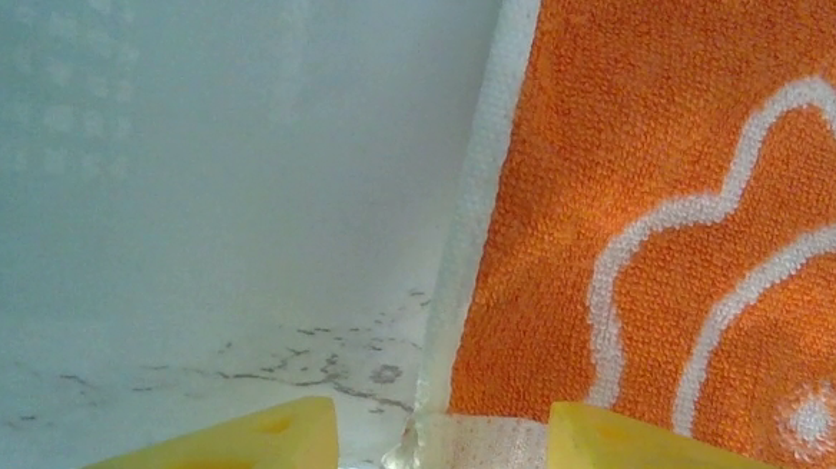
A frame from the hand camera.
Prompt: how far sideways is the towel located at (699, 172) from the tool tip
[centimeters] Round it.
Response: Approximately 5 centimeters right.

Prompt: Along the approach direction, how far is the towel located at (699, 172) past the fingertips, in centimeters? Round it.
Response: Around 4 centimeters forward.

